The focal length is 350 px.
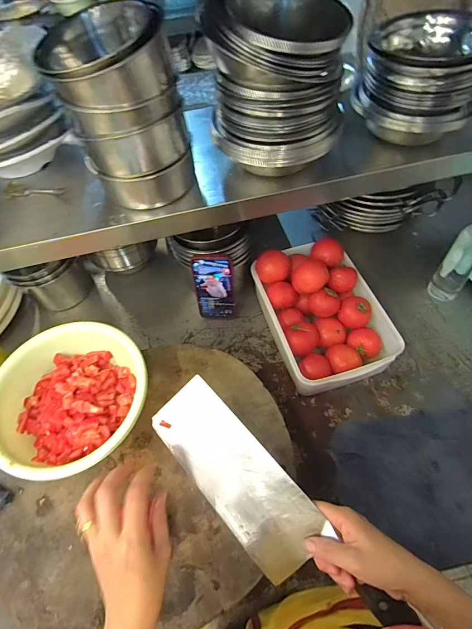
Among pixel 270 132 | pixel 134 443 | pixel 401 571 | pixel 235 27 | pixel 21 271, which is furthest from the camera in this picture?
pixel 21 271

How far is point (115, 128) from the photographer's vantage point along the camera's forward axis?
0.434m

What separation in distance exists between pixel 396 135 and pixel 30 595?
0.809 m

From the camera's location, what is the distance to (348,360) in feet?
2.027

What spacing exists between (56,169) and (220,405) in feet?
1.573

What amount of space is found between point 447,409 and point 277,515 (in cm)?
39.1

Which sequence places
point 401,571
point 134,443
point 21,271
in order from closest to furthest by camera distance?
1. point 401,571
2. point 134,443
3. point 21,271

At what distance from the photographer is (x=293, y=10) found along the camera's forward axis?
16.64 inches

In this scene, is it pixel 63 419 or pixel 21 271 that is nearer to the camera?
pixel 63 419

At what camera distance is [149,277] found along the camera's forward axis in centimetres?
82.8

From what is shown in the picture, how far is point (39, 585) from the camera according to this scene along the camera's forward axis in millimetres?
441

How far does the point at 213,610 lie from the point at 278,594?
0.407 ft

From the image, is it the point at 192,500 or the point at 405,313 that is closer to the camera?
the point at 192,500

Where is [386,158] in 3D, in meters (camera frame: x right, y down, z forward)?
(0.251, -0.260, 0.577)

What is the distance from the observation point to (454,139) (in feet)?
2.852

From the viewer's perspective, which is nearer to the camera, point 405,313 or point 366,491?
point 366,491

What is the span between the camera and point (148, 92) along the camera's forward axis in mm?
414

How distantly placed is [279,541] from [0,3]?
246.1 cm

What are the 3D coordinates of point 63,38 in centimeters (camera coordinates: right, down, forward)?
(-20.1, -32.2, 40.3)

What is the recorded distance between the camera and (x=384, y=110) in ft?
1.699

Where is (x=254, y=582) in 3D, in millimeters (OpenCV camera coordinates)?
(23, 337, 434)

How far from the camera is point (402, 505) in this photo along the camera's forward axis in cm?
53.2

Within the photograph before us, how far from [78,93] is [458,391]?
28.97 inches
